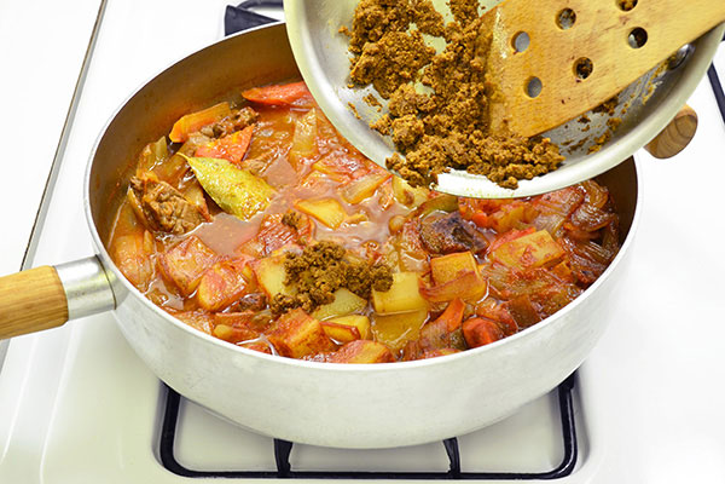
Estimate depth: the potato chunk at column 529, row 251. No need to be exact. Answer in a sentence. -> The potato chunk at column 529, row 251 is at a depth of 57cm.
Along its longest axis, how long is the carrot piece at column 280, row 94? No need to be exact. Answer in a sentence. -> The estimate for the length of the carrot piece at column 280, row 94 is 4cm.
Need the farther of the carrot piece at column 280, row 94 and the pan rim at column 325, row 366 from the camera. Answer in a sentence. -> In this photo, of the carrot piece at column 280, row 94 and the pan rim at column 325, row 366, the more distant one is the carrot piece.
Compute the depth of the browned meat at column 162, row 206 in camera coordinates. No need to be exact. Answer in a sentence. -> The browned meat at column 162, row 206 has a depth from the camera of 59cm.
